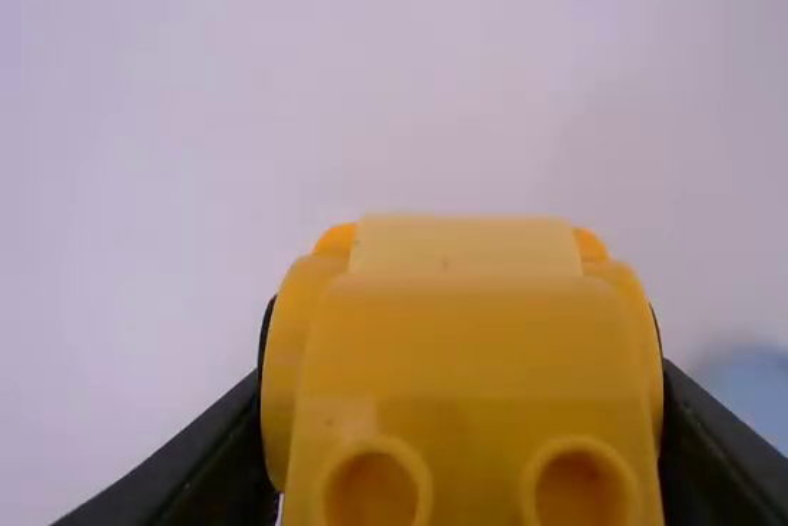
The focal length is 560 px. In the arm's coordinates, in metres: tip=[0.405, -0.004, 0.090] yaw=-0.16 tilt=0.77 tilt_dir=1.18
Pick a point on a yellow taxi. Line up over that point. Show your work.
Yellow taxi: at (466, 367)
Going straight down, the gripper lands at: (462, 394)
Gap right in the picture ≈ -0.007 m
Gap up in the picture ≈ 0.005 m
Picture right, in the arm's axes = (cos(yaw), sin(yaw)) = (cos(-0.16), sin(-0.16)) = (0.987, -0.159)
Picture up, in the arm's axes = (-sin(yaw), cos(yaw)) = (0.159, 0.987)
Move = gap right * picture right + gap up * picture up = -0.007 * (0.987, -0.159) + 0.005 * (0.159, 0.987) = (-0.006, 0.006) m
Goal = tip + move = (0.405, -0.004) + (-0.006, 0.006) = (0.399, 0.002) m
Distance to move = sqrt((-0.006)^2 + 0.006^2) = 0.008 m
Lined up before moving (within 0.02 m)? 0.008 < 0.02, so yes
